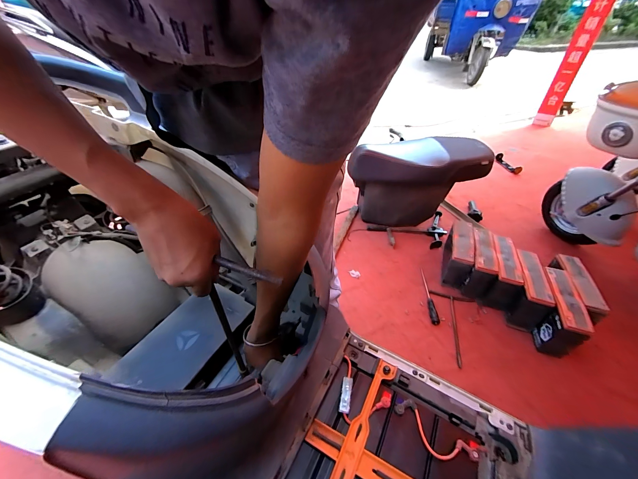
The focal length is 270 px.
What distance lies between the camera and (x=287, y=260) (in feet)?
0.92

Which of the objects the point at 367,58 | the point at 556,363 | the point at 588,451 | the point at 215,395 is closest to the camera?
the point at 367,58

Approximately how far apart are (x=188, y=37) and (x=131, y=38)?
0.123ft

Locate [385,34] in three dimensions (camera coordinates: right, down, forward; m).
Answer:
(0.029, -0.090, 0.119)

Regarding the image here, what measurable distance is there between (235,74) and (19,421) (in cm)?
33.3

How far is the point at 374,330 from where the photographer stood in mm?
989

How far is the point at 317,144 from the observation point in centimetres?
17.8

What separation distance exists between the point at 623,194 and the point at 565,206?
0.670ft

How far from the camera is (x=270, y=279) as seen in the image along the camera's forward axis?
24.7cm

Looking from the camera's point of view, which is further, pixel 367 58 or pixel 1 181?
pixel 1 181

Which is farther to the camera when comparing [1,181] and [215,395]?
[1,181]

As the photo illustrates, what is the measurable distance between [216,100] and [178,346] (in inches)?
17.33

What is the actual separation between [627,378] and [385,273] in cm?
83.5

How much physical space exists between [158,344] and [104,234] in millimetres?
245

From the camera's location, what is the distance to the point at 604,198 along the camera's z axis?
122.4 centimetres

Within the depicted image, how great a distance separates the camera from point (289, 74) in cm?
14.1

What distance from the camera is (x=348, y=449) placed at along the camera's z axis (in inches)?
17.20

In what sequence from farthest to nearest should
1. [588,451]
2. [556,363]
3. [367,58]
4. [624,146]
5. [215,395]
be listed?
[624,146], [556,363], [588,451], [215,395], [367,58]

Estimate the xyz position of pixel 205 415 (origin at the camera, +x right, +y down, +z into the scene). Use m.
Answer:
(-0.095, 0.148, 0.229)

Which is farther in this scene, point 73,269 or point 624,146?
point 624,146

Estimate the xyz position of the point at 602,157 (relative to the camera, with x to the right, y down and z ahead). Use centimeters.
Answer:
(204.7, -59.4, 196.8)

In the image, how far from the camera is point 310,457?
17.08 inches

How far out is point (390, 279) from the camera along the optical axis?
1.23 m
